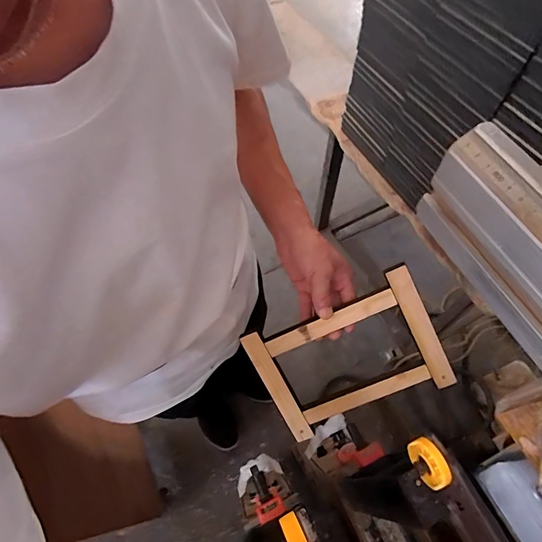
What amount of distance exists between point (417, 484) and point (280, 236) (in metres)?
0.338

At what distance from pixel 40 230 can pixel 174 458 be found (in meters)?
1.333

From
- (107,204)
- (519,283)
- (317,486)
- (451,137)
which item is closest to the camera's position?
(107,204)

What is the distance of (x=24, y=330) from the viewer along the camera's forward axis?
200mm

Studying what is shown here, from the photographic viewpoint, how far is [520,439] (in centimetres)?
30.3

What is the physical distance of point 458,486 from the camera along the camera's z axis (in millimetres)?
384

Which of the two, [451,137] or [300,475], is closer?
[451,137]

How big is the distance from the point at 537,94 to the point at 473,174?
0.460 m

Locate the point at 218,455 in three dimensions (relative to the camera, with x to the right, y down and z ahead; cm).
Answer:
(-17.6, 62.3, 130.1)

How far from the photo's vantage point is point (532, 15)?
538mm

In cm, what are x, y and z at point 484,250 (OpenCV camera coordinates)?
(14.7, -1.4, 26.5)

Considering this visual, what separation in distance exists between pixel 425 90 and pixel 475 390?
111.4 centimetres

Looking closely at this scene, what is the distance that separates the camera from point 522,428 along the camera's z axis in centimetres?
29.6

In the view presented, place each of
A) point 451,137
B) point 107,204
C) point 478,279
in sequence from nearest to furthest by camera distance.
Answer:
point 107,204
point 478,279
point 451,137

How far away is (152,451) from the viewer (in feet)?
4.368

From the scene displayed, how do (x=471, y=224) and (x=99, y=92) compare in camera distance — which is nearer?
(x=99, y=92)

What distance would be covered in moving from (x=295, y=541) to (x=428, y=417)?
1.265 m

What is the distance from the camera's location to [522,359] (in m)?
1.501

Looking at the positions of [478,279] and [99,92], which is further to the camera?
[478,279]

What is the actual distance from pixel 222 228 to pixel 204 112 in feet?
0.374

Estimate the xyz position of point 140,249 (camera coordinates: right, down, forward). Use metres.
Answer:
(-0.086, -0.014, 0.254)

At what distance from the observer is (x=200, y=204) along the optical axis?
0.300 meters

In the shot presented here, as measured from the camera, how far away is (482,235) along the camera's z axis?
0.262 meters
